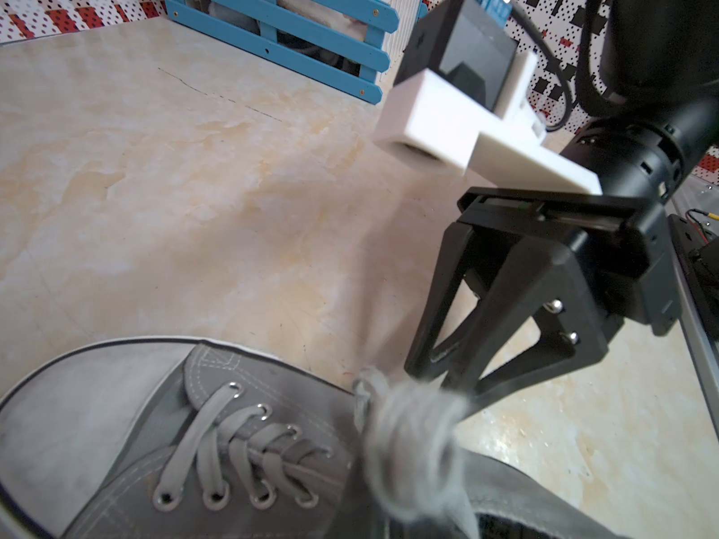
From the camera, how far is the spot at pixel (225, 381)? about 5.4 inches
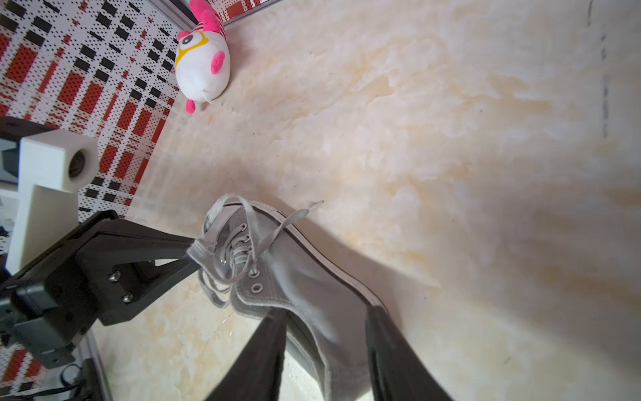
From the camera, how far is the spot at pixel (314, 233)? about 9.4 inches
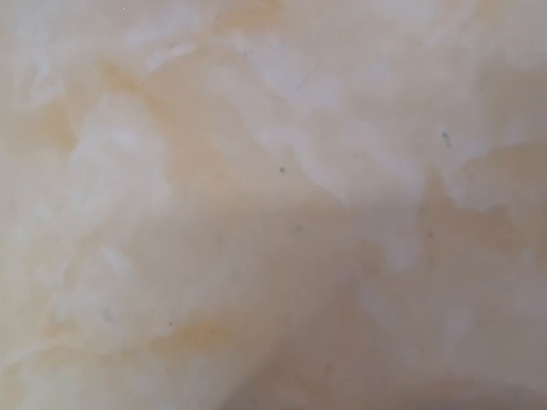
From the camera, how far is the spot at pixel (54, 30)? about 4.8 inches
